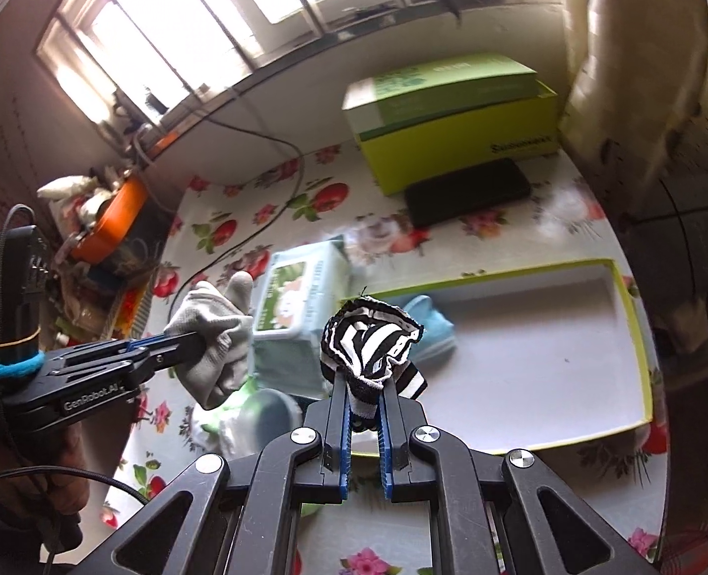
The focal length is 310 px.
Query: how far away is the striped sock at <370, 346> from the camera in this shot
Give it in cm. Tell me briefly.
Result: Estimated at 12.1cm.
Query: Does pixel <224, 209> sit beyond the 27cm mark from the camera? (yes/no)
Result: yes
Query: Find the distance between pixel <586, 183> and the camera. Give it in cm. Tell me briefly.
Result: I'd say 28.6cm.
